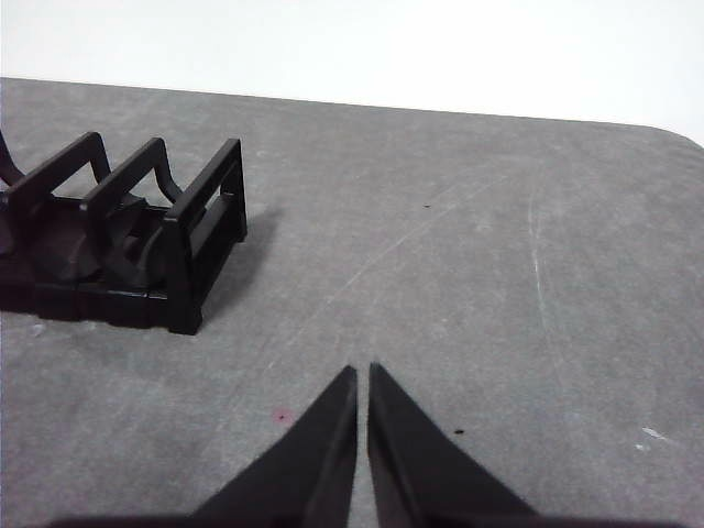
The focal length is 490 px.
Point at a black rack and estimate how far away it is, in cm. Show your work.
Location: (111, 257)
Opposite edges: (116, 324), (124, 163)
Size in pixels = √((124 − 116)² + (324 − 163)²) = 161 px
True size ≈ 9.7 cm
Depth = focal length × true size / size in pixels = 490 × 9.7 / 161 = 29.5 cm
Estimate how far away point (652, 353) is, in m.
0.308
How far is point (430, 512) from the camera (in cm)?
6.7
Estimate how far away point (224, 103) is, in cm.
65.0
